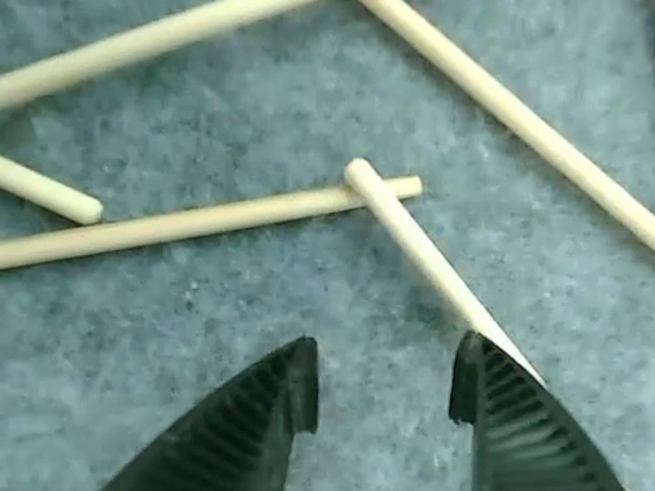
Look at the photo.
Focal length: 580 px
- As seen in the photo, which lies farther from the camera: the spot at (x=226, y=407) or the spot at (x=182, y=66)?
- The spot at (x=182, y=66).
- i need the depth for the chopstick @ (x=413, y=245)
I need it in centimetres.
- It's roughly 12.4 centimetres from the lens.
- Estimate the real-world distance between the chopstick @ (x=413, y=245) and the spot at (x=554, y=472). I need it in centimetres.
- 5.3 centimetres or so.
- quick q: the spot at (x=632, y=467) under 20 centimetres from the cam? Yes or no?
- Yes
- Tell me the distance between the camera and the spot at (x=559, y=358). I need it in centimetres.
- Around 13.2 centimetres.
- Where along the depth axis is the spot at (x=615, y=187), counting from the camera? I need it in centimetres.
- It's 12.5 centimetres away.
